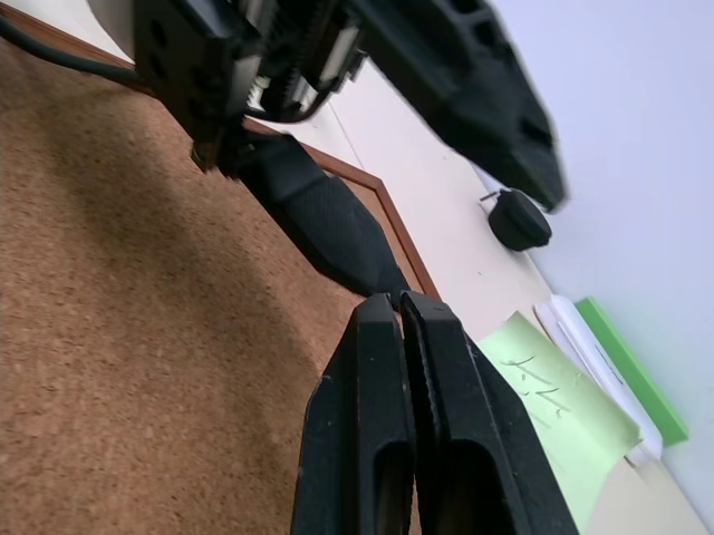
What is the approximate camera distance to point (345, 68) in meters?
0.135

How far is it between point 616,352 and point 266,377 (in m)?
0.494

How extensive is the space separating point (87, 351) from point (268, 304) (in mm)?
78

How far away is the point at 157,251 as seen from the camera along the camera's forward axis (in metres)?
0.168

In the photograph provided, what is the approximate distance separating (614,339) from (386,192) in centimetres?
35.3

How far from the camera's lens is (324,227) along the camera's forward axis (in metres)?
0.129

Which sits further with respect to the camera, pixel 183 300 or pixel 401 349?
pixel 183 300

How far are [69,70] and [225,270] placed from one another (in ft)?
0.371

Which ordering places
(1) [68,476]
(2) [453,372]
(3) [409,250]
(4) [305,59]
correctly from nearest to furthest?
(2) [453,372] < (1) [68,476] < (4) [305,59] < (3) [409,250]

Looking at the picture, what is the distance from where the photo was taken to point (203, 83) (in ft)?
0.359

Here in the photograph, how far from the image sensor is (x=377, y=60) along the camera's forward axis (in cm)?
9.7

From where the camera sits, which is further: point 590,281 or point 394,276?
point 590,281

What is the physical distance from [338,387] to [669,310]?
2.007 feet

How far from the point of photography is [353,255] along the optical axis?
12.9 centimetres

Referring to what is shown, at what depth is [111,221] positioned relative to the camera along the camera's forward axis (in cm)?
16.1

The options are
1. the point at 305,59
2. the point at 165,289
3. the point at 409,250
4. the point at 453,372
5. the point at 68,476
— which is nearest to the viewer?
the point at 453,372

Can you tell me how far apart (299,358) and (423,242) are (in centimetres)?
21.2

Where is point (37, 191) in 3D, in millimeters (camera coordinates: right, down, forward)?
(-106, -26, 147)

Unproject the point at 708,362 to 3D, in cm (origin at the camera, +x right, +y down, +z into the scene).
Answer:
(42.0, 11.1, 51.0)

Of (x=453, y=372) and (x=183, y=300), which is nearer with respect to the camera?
(x=453, y=372)

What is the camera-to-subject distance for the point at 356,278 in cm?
12.9

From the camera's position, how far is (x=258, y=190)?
0.133 meters

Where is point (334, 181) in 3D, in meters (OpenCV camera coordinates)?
(-0.005, -0.027, 0.135)
